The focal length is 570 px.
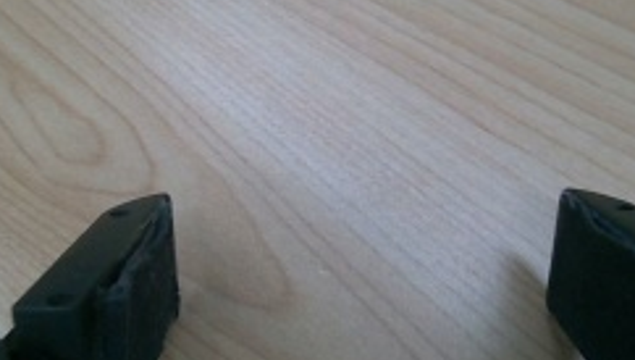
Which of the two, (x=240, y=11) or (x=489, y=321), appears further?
(x=240, y=11)

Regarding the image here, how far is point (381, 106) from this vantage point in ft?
0.418

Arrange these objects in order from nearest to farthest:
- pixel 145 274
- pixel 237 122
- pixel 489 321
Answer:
pixel 145 274
pixel 489 321
pixel 237 122

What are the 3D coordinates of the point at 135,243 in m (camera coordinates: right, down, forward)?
(-0.024, 0.008, 0.075)

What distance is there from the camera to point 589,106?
127 millimetres

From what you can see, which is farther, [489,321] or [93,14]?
[93,14]

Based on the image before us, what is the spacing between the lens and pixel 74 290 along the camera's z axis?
0.206ft

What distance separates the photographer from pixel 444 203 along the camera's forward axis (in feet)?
0.383

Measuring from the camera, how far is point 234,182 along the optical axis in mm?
119

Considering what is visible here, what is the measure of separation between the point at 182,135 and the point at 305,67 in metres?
0.032

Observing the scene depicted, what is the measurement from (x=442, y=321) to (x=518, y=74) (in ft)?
0.200

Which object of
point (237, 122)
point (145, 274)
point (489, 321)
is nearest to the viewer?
point (145, 274)

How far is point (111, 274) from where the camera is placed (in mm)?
68

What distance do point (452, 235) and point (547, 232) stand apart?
0.019m

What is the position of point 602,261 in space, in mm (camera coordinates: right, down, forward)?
(39, 11, 78)

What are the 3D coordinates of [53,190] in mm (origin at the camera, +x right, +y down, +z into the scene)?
(-55, 2, 118)

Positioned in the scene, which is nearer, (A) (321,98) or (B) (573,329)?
(B) (573,329)

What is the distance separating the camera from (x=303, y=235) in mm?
113

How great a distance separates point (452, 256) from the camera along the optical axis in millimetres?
111

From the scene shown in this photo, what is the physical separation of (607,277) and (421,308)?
3.7 centimetres

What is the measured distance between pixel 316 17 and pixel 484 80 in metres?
0.043

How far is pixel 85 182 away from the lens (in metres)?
0.119
